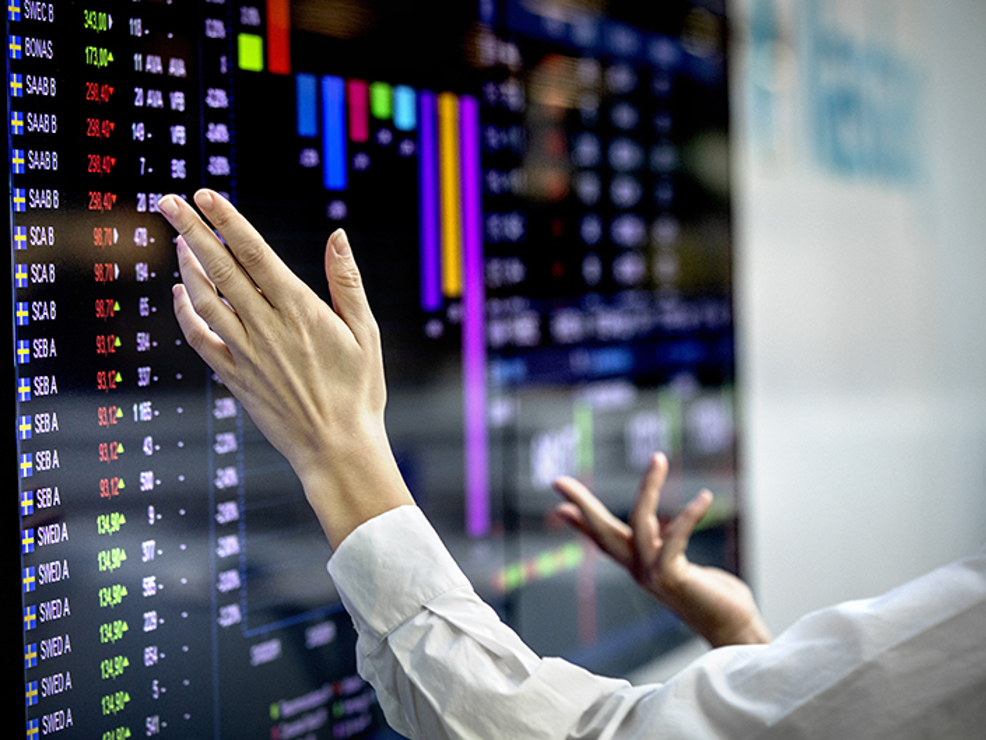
- From this photo, how wide is the shirt cuff?
- ~75 mm
- Give me the range from the camera to the shirt cuff.
- ~884 mm
